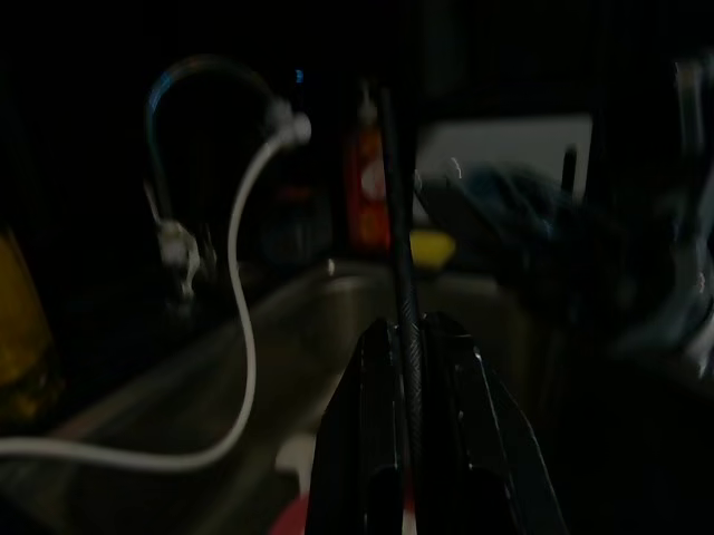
<question>Estimate the camera's range to the stick located at (x=404, y=279).</question>
<answer>It's about 103 millimeters away.</answer>
<question>camera to the point at (x=298, y=321) longer than camera to the point at (x=179, y=387)?</question>
<answer>yes</answer>
<question>Measure how far the stick located at (x=404, y=279) and the point at (x=317, y=225) are from each other.</question>
<answer>My estimate is 658 millimeters.</answer>
<question>Compute the norm of the vector from the point at (x=167, y=333) to the point at (x=298, y=321).</question>
<answer>182 millimeters</answer>
<question>Which one is more distant from the lens: the point at (x=350, y=224) or the point at (x=167, y=333)?</question>
<answer>The point at (x=350, y=224) is deeper.</answer>
<question>Work out how far the point at (x=282, y=129) is from the camera's viewpoint.</question>
<answer>I'd say 537 millimeters.</answer>
<question>How far does the point at (x=179, y=387) sit from the point at (x=385, y=410)?</question>
<answer>Roughly 462 millimeters in a straight line.</answer>
